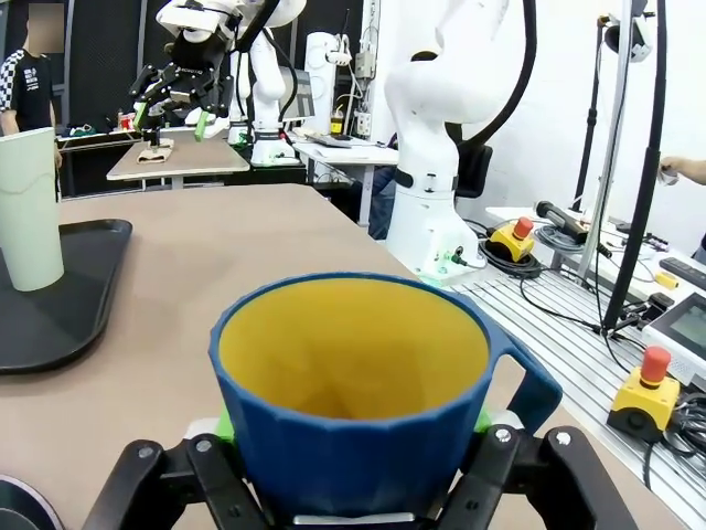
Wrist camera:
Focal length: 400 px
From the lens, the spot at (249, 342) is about 11 cm away.
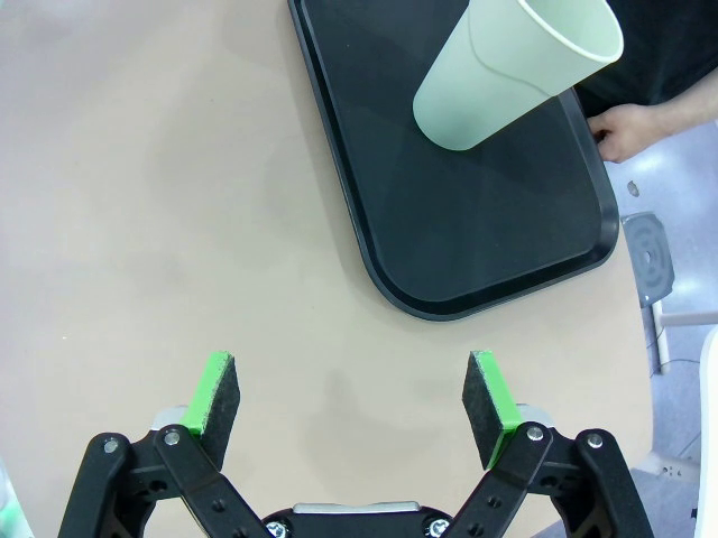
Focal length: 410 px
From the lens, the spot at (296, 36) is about 30 cm away.
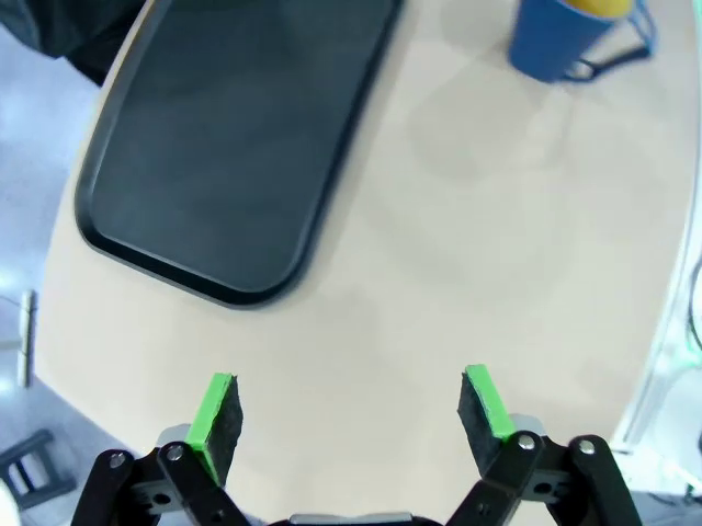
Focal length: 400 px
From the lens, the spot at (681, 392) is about 30 cm away.
